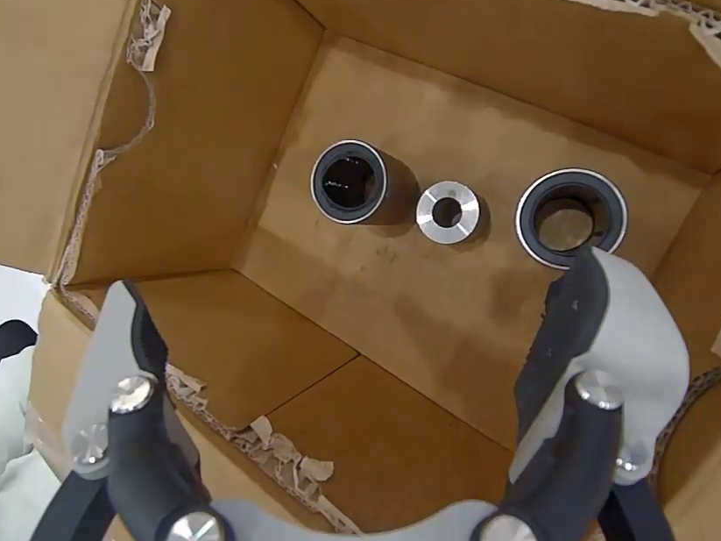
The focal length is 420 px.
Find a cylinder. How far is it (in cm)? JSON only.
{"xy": [358, 182], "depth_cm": 27.8}
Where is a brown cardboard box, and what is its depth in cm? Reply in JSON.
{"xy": [428, 12], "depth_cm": 20.6}
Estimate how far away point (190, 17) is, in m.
0.23
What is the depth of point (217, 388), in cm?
22.0
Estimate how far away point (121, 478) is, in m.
0.07
